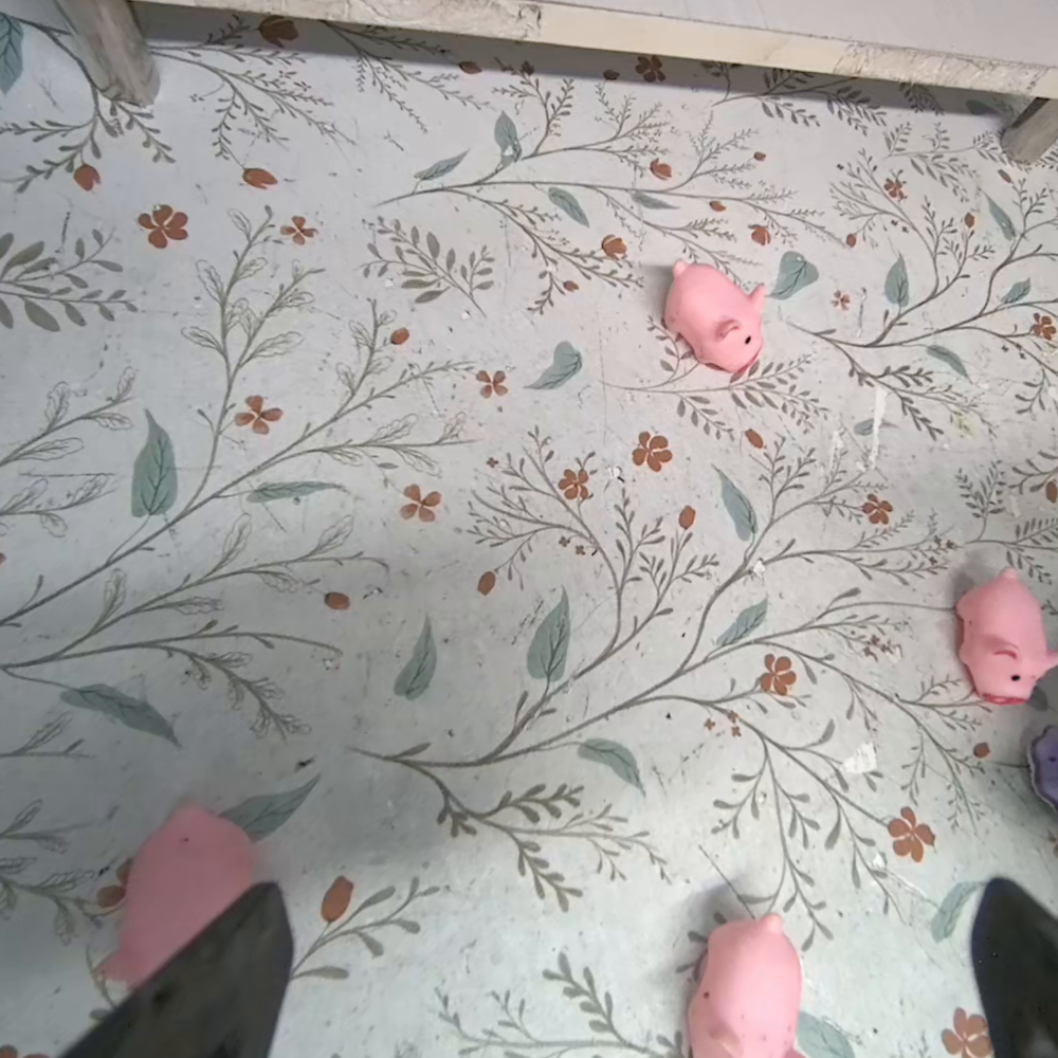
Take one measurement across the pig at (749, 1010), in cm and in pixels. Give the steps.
True size ≈ 3.4 cm
Edge pixels: (686, 1018), (799, 1005)
Size in the image = √((799 - 686)² + (1018 - 1005)²) = 114 px
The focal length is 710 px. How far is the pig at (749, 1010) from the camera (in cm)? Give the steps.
Distance = focal length × true size / size in the image = 710 × 3.4 / 114 = 21.2 cm
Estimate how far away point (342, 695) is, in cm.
22.9
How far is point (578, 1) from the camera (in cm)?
26.8
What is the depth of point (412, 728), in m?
0.232
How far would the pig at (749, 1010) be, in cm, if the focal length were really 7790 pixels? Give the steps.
Distance = focal length × true size / size in the image = 7790 × 3.4 / 114 = 232.3 cm
